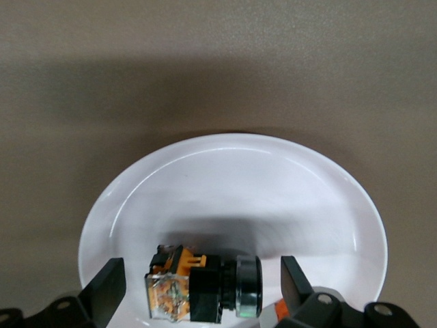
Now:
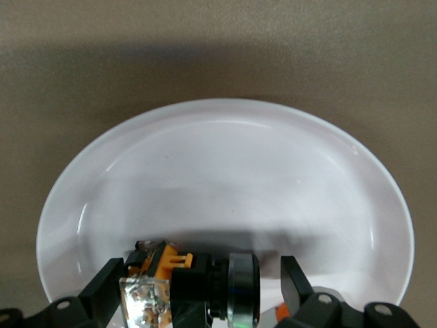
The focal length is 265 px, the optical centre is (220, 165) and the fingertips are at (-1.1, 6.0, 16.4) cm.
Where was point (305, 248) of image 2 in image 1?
[299, 246]
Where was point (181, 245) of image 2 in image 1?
[196, 248]
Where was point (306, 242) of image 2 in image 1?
[300, 242]
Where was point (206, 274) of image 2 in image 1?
[218, 272]
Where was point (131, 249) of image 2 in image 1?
[154, 252]
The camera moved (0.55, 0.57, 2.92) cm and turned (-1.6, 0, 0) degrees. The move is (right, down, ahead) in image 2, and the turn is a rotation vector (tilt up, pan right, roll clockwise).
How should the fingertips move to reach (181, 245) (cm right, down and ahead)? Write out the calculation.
In image 1: (196, 248)
Lens distortion: small
Without the rotation = (196, 248) rotated by (1.6, 0, 0) degrees = (196, 240)
Parallax in x = 196 - 181 = 15 px
Pixels from centre = 196 - 220 = -24 px
Depth = (focal length · move right - pixels from centre · move ahead) / parallax = (265 · 0.55 - (-24) · 2.92) / 15 = (145.75 - (-70.08)) / 15 = 215.83 / 15 = 14.4 cm
Right of the camera = (x - centre x) · depth / focal length = (181 - 220) · 14.4 / 265 = -2.1 cm
Down from the camera = (y - centre y) · depth / focal length = (245 - 165) · 14.4 / 265 = 4.3 cm
From the fingertips = (right, down, depth) - fingertips = (-2.1, 4.3, 14.4) - (-1.1, 6.0, 16.4) = (-1.0, -1.7, -2.0) cm
Between the fingers? no
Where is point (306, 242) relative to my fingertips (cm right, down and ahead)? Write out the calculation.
In image 1: (300, 242)
Lens distortion: small
Without the rotation = (300, 242) rotated by (1.6, 0, 0) degrees = (299, 234)
Parallax in y = 234 - 242 = -8 px, too small to triangulate
Depth by eye ≈ 14.5 cm
Right of the camera = (x - centre x) · depth / focal length = (306 - 220) · 14.5 / 265 = 4.7 cm
Down from the camera = (y - centre y) · depth / focal length = (242 - 165) · 14.5 / 265 = 4.2 cm
From the fingertips = (right, down, depth) - fingertips = (4.7, 4.2, 14.5) - (-1.1, 6.0, 16.4) = (5.8, -1.8, -1.9) cm
Between the fingers? no
